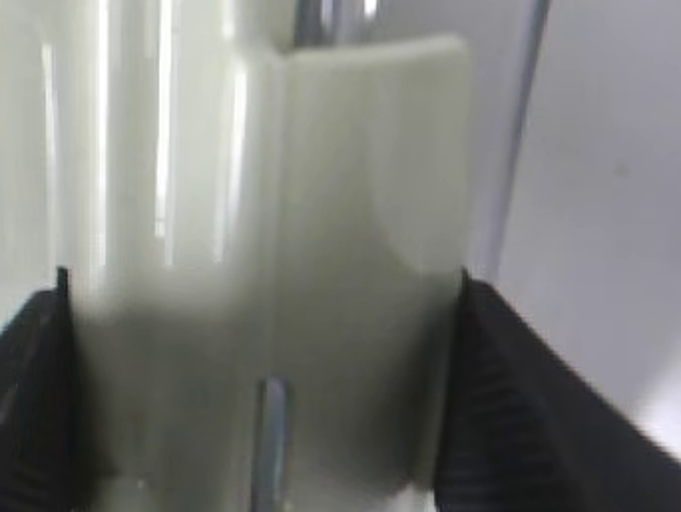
depth from camera for the point at (222, 52)
Measure in inches.
3.5
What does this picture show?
A blurry close-up of a shiny, pale greenish-grey object between two black gripper fingers, with a light grey surface behind it.
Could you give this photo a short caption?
A pale, glossy object seen up close between dark gripper fingers.
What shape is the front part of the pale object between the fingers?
Roughly rectangular, with rounded top corners
Straight-line distance, the surface at (429, 182) to the point at (222, 52) (inches)?
1.0
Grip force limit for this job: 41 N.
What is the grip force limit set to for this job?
41 N
